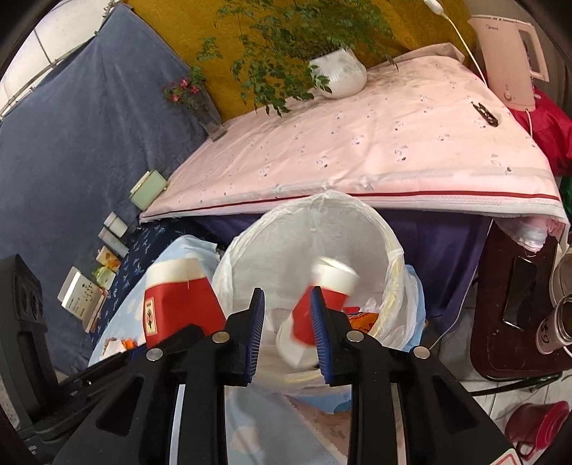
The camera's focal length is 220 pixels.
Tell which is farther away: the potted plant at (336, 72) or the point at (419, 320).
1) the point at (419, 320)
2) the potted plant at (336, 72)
2
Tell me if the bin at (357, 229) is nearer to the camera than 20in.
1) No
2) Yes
2
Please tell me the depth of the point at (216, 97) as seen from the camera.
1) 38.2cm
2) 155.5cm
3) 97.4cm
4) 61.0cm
3
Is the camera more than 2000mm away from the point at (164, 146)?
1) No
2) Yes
1
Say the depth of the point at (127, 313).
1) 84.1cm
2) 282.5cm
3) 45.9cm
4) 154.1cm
3
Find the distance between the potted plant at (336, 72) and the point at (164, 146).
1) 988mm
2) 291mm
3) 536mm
1
